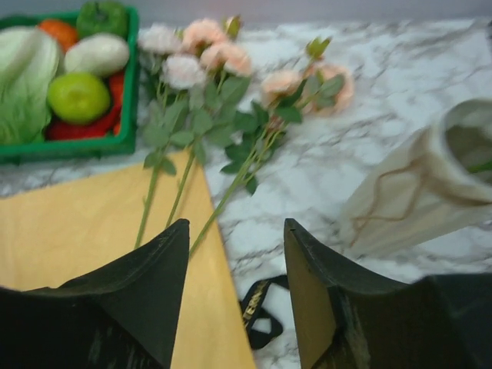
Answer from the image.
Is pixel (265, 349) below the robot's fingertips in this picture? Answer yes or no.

Yes

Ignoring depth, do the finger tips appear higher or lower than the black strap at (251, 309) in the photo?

Higher

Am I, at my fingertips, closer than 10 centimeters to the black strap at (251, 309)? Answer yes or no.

No

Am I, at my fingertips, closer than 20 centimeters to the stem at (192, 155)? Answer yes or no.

No

